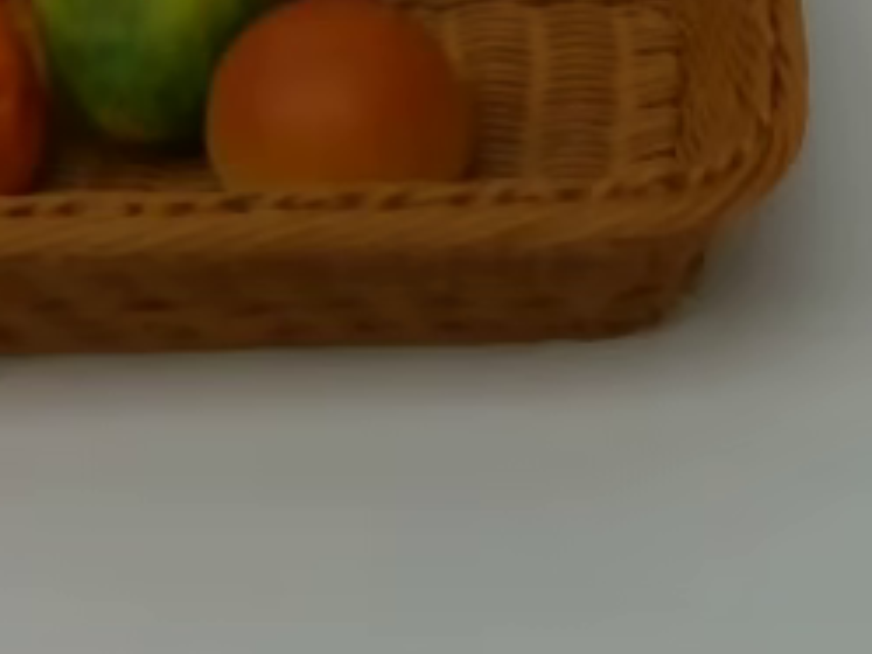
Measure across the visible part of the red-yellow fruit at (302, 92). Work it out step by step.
Real size ≈ 6.3 cm
Opposite edges: (211, 92), (467, 92)
Size in the image = 467 - 211 = 256 px
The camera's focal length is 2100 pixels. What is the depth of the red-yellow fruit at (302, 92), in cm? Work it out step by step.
Depth = focal length × real size / size in the image = 2100 × 6.3 / 256 = 51.7 cm
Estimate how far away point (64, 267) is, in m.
0.482
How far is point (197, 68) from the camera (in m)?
0.536
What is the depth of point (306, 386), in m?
0.537
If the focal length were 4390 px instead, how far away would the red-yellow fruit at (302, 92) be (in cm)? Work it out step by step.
Depth = focal length × real size / size in the image = 4390 × 6.3 / 256 = 108.0 cm
